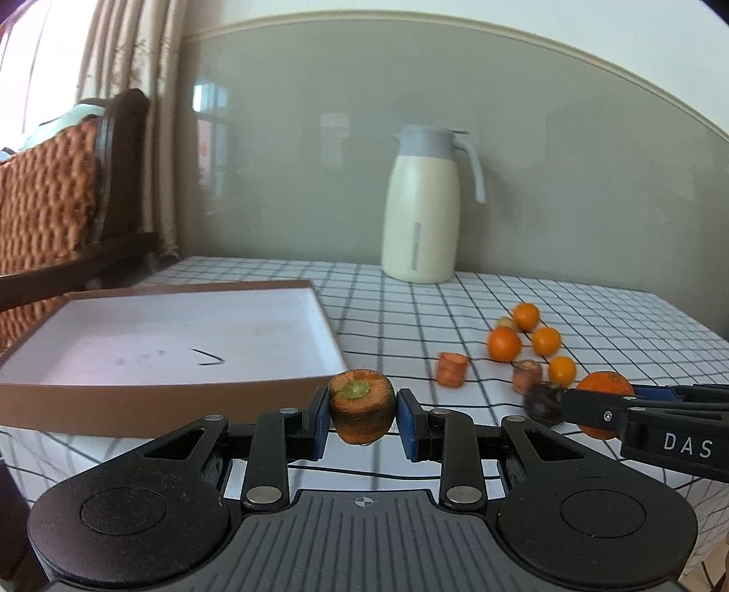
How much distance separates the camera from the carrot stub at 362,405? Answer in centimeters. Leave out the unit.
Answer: 13.1
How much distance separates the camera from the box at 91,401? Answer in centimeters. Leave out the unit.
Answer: 17.9
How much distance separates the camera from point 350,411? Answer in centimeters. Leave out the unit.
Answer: 13.1
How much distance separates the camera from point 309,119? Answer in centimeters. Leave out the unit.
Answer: 61.2
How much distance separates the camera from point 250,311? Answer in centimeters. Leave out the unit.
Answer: 39.4
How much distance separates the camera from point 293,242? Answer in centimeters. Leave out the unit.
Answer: 70.5
